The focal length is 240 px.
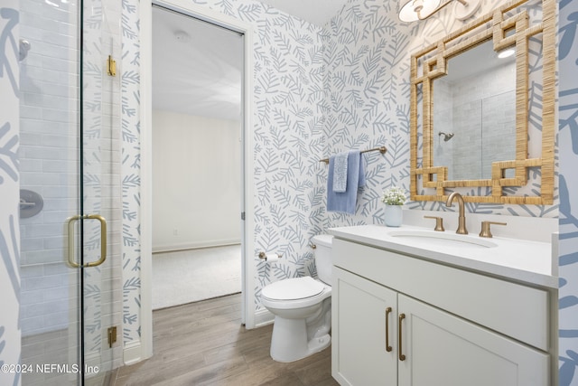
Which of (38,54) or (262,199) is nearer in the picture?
(38,54)

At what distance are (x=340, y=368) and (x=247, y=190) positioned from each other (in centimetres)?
126

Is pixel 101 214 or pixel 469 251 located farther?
pixel 101 214

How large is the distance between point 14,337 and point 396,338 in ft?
3.54

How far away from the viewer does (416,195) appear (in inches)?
56.0

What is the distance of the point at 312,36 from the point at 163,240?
3.83 metres

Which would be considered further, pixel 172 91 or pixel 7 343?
pixel 172 91

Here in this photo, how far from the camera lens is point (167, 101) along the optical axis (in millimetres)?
3805

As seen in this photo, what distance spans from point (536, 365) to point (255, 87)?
79.5 inches

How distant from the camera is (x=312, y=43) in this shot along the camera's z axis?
219 centimetres

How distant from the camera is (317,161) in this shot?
2193mm

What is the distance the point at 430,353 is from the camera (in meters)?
0.84

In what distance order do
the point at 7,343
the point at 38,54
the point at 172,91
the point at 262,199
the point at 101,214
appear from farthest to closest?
the point at 172,91
the point at 262,199
the point at 101,214
the point at 38,54
the point at 7,343

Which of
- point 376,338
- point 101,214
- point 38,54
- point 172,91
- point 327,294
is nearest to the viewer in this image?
point 38,54

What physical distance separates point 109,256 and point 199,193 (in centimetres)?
315

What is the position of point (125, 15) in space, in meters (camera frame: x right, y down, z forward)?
(-1.02, -1.10, 1.50)

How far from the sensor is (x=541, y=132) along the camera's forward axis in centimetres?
97

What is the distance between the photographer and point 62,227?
36.0 inches

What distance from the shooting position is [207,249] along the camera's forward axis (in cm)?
445

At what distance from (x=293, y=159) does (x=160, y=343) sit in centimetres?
168

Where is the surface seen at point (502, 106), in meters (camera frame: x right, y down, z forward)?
(0.96, -0.39, 1.09)

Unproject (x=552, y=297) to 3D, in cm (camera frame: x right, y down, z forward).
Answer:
(64, 26, 59)

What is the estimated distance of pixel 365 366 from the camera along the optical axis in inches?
42.9
